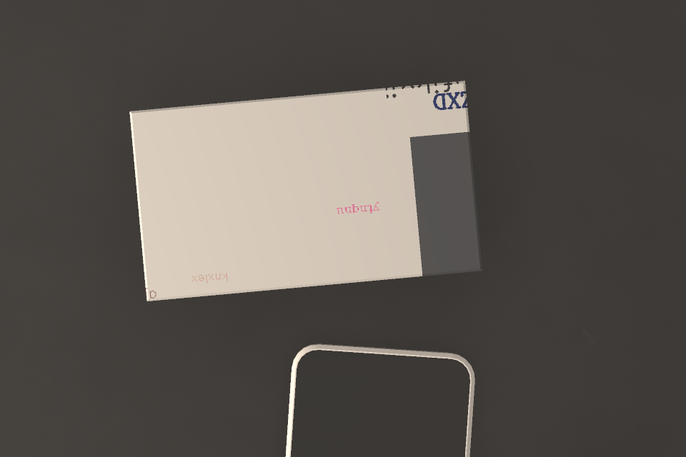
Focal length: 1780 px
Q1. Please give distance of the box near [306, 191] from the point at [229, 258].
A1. 3.6 cm

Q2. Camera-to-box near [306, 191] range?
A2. 63.3 cm

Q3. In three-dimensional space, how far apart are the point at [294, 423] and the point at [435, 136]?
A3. 14.0 cm

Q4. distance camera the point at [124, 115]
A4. 71.2 cm

